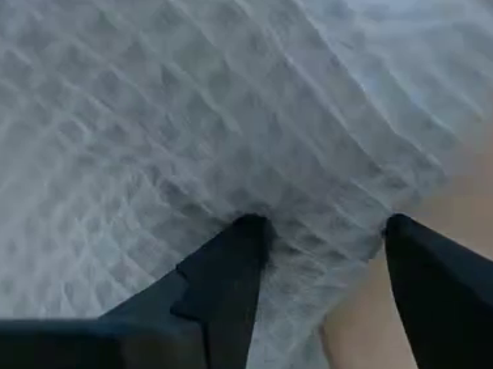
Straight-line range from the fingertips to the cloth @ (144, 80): 61 millimeters.
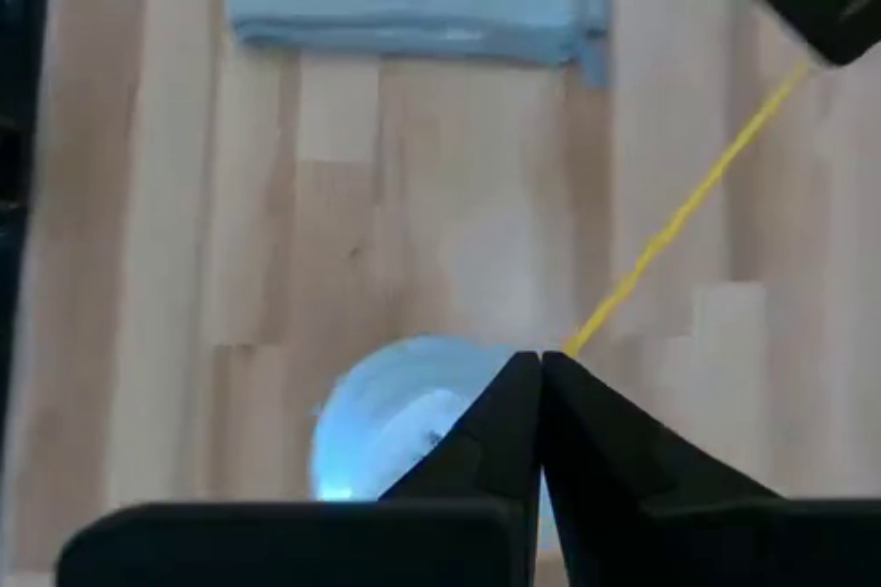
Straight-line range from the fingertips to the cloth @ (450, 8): 285 millimeters.
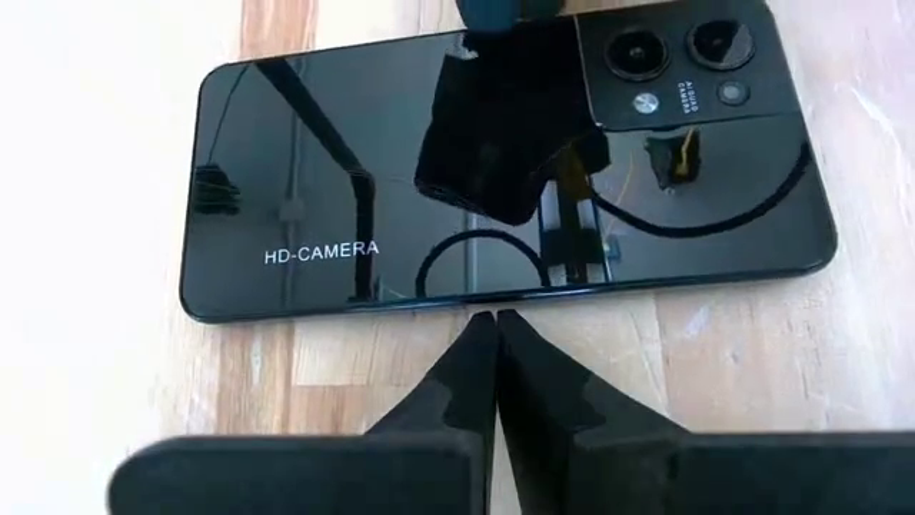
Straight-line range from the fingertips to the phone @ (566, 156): 50 millimeters.
